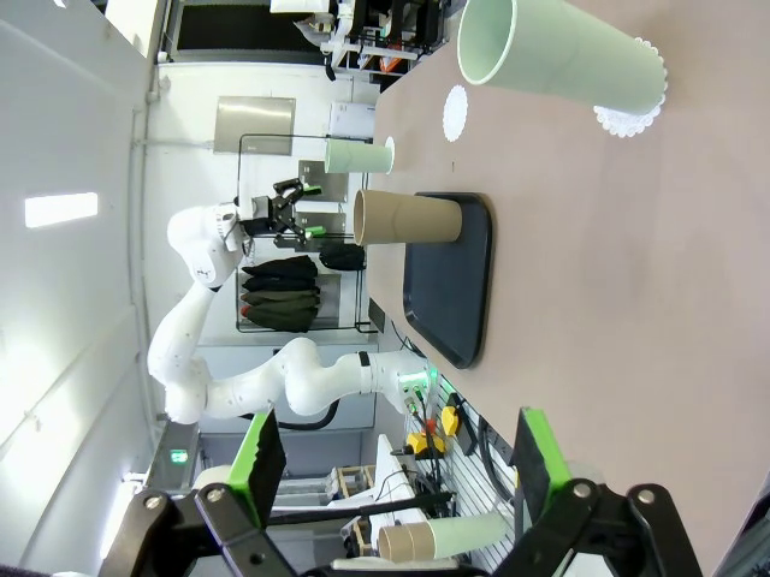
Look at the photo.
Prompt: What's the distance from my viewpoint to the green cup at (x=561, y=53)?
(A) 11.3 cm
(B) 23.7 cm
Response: B

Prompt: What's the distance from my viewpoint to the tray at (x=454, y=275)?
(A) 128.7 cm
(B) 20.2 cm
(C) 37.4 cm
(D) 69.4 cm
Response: D

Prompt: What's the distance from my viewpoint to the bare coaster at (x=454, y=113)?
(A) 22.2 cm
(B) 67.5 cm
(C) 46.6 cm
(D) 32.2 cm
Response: B

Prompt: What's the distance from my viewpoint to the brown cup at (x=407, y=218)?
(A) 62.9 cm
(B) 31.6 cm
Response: A

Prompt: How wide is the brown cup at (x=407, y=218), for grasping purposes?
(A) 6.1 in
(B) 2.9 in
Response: B

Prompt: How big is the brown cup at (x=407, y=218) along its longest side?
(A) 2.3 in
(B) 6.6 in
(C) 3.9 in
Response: B

